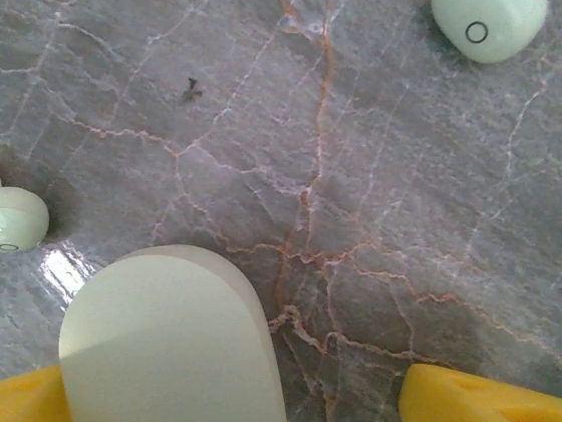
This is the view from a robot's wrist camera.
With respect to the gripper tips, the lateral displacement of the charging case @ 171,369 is 14 mm left.
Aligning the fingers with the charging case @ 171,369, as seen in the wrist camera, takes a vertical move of 19 mm up.
